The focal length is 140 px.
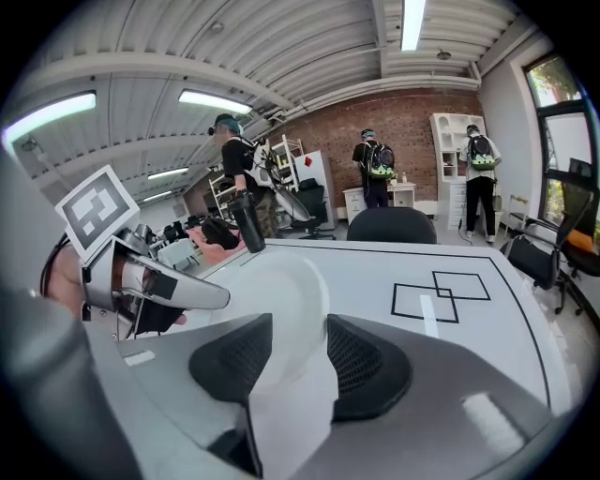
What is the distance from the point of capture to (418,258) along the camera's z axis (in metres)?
0.248

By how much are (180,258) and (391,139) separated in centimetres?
473.1

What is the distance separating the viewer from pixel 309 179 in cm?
236.6

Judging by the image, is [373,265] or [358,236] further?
[358,236]

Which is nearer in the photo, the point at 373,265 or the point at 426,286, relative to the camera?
the point at 426,286

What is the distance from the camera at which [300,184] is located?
2.486 m

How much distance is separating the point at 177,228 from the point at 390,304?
276.12 inches

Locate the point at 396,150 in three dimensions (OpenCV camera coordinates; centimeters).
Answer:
(177.4, -173.1, 204.6)

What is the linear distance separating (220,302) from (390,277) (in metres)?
0.266

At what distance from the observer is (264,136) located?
301.0 centimetres

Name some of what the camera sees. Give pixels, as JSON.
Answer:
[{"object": "plate", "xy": [280, 291]}]

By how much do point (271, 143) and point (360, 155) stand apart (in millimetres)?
2454

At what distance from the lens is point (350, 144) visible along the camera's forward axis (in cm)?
236.9

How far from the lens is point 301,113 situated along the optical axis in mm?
2267

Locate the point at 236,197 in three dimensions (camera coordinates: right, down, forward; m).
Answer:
(-0.203, -0.150, 0.422)

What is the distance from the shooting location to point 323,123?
236.2 cm

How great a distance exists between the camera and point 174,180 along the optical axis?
160.49 inches

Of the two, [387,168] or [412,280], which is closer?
[412,280]
